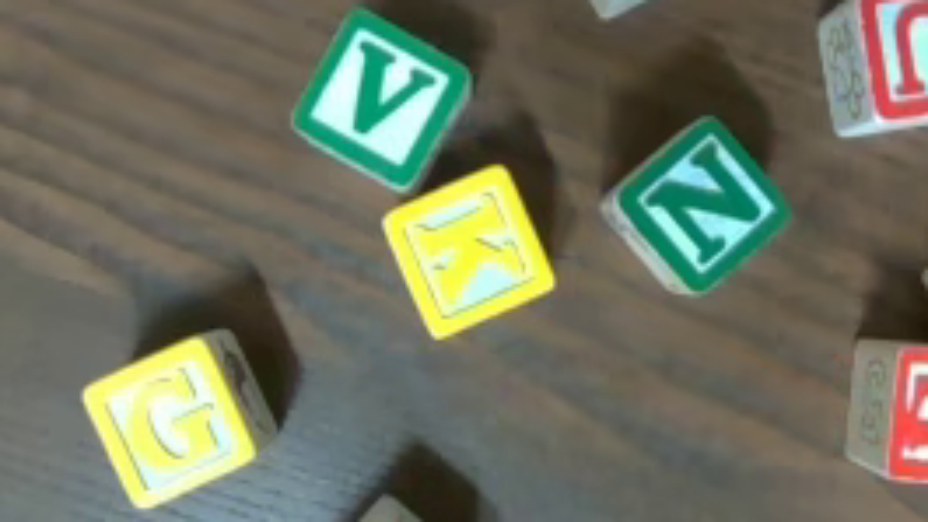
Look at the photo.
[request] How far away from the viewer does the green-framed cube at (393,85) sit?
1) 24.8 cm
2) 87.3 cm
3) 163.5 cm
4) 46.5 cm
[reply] 1) 24.8 cm
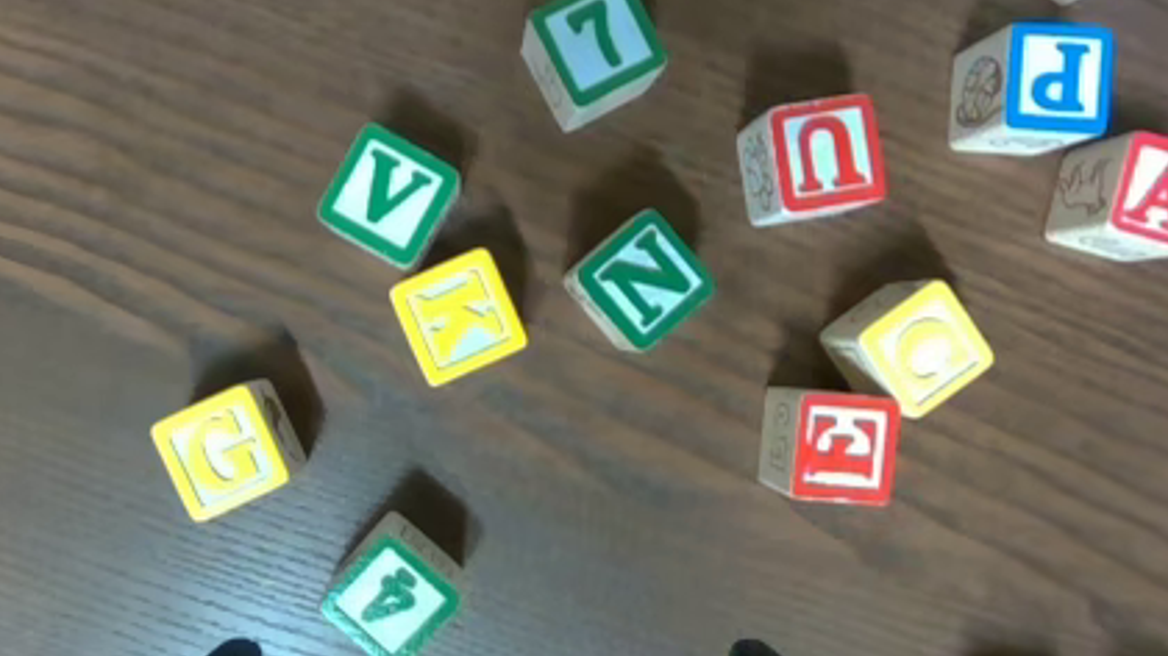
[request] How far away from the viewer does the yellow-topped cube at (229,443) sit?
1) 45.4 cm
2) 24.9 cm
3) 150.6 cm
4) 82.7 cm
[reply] 2) 24.9 cm
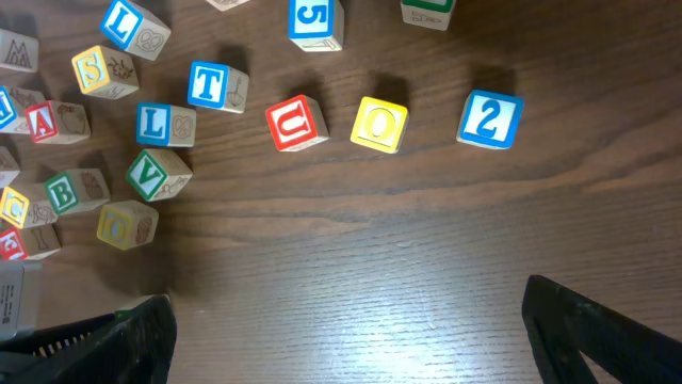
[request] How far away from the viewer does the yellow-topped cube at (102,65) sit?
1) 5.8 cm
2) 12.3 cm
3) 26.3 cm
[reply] 3) 26.3 cm
